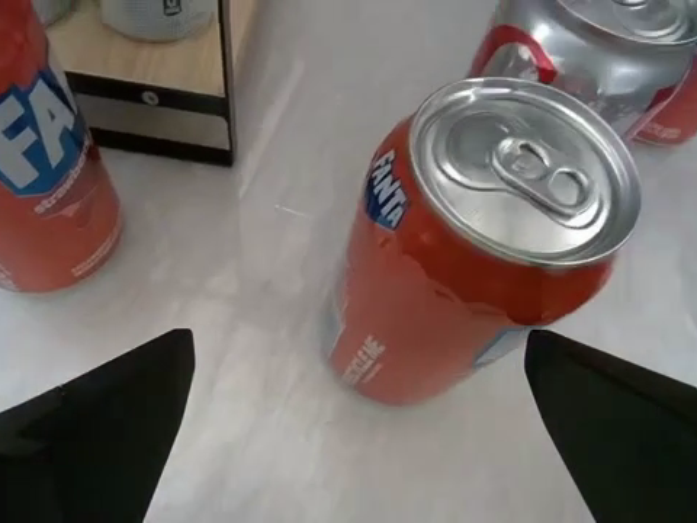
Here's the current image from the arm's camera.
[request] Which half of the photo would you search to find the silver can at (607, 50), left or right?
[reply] right
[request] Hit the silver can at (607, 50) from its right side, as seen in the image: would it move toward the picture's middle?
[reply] yes
